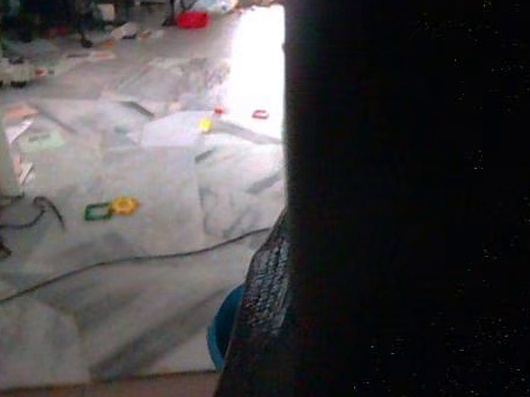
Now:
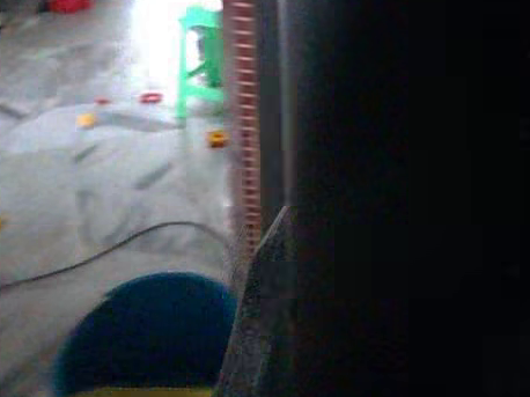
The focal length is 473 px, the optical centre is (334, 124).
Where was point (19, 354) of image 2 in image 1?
[154, 317]
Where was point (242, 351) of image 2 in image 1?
on the gripper
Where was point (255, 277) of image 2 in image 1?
on the gripper
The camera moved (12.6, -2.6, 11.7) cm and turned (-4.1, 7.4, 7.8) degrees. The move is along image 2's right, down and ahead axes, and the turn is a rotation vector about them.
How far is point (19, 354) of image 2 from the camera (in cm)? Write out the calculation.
Same point in image 1: (154, 317)
Lens distortion: small
Without the rotation = (154, 317) rotated by (4.1, -7.4, -7.8) degrees = (114, 315)
Disparity in x = 114 - 19 = 95 px
Pixels from centre = 114 - 334 = -220 px
Depth = (focal length * move right - pixels from centre * move ahead) / disparity = (473 * 12.6 - (-220) * 11.7) / 95 = (5959.8 - (-2574)) / 95 = 8533.8 / 95 = 89.8 cm
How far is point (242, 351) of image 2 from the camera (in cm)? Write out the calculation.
Same point in image 1: it moves with the camera, so can't triangulate
Depth ~ 6.4 cm
